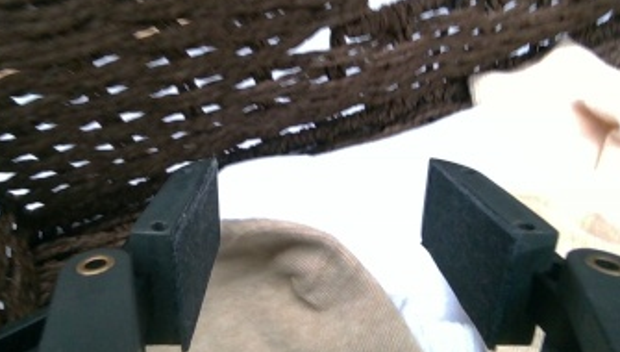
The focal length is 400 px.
Please give distance of the white cloth at (332, 195) from the beige cloth at (295, 315).
55 millimetres

Pixel (254, 297) — depth?
126 millimetres

Which sits closer to the camera, the white cloth at (332, 195) or the beige cloth at (295, 315), in this frame?
the beige cloth

In terms of depth, which comes first from the camera: pixel (245, 314) or pixel (400, 4)?
pixel (245, 314)

Estimate depth: pixel (62, 12).
98 millimetres

Where along the depth axis is pixel (267, 226), counting from the camera?
114 millimetres

